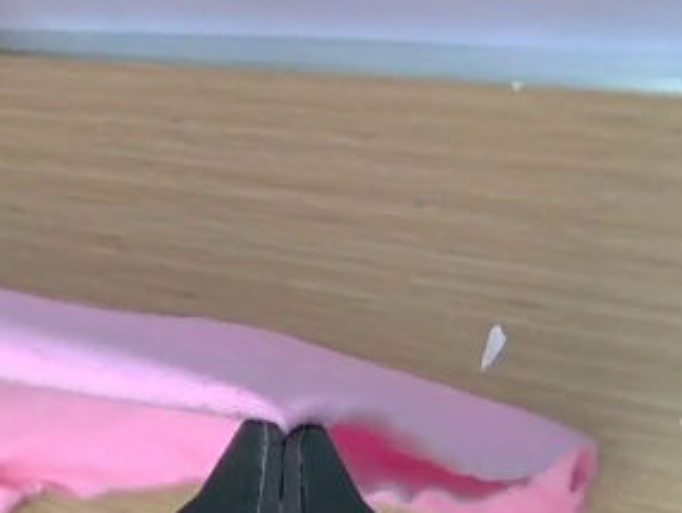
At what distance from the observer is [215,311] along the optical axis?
653mm

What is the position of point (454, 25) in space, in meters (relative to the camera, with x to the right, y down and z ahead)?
(0.078, -0.160, 0.669)

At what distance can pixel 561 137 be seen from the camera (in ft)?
2.042

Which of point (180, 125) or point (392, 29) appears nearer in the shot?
point (392, 29)

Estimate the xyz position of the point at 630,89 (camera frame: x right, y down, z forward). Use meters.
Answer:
(0.187, -0.107, 0.621)

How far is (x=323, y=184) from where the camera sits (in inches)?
26.39

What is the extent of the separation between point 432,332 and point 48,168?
1.219ft

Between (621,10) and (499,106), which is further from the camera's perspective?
(499,106)

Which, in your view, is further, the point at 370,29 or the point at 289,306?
the point at 370,29

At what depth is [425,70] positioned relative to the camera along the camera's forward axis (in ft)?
2.256

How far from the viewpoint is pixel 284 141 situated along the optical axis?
700 millimetres

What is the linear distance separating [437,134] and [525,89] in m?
0.066

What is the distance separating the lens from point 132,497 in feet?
1.998

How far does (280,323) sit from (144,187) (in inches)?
6.98

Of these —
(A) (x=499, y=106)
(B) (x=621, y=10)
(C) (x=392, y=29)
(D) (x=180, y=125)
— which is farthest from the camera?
(D) (x=180, y=125)

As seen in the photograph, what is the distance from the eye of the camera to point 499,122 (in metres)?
0.644

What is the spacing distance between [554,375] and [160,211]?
32.4 cm

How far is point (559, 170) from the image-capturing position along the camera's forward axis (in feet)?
2.009

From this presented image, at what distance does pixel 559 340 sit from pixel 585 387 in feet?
0.110

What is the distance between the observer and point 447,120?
2.163 feet

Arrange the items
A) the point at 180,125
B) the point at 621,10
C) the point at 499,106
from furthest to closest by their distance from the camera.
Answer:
the point at 180,125 > the point at 499,106 > the point at 621,10

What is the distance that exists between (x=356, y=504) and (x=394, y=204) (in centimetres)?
54.5

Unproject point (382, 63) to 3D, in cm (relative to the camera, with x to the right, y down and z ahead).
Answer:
(3.0, -14.1, 70.3)
